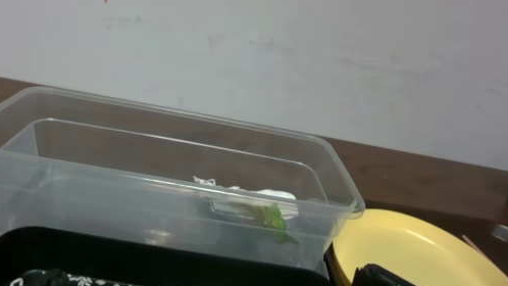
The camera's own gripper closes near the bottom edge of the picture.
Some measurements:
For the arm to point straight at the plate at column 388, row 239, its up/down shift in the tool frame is 172 millimetres down.
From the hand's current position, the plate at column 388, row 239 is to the right.
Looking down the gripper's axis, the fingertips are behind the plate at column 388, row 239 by 237 millimetres.
